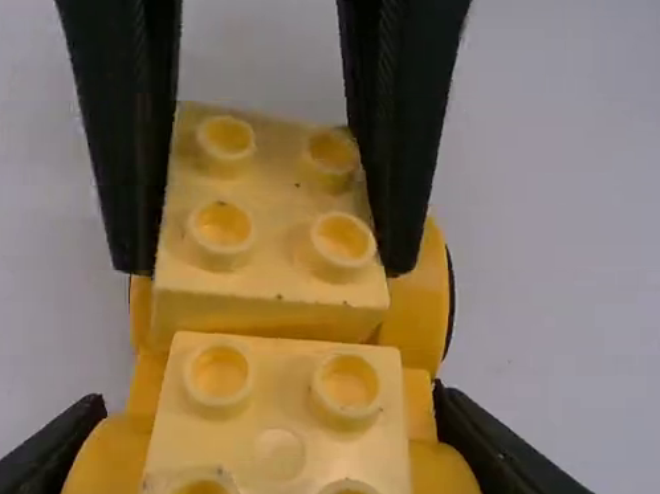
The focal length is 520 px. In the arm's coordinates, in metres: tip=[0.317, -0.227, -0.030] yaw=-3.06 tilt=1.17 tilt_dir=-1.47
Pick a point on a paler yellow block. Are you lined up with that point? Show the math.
Paler yellow block: pixel (278, 445)
Going straight down, the gripper lands at: (271, 420)
Error right in the picture ~ 0.002 m
Error up in the picture ~ -0.015 m
Picture right, in the arm's axes = (cos(yaw), sin(yaw)) = (cos(-3.06), sin(-3.06)) = (-0.997, -0.082)
Picture up, in the arm's axes = (-sin(yaw), cos(yaw)) = (0.082, -0.997)
Move = error right * picture right + error up * picture up = 0.002 * (-0.997, -0.082) + (-0.015) * (0.082, -0.997) = (-0.003, 0.015) m
Target = tip + move = (0.317, -0.227) + (-0.003, 0.015) = (0.314, -0.212) m
Distance to move = sqrt((-0.003)**2 + 0.015**2) = 0.015 m
Lined up (within 0.02 m)? 0.015 < 0.02, so yes
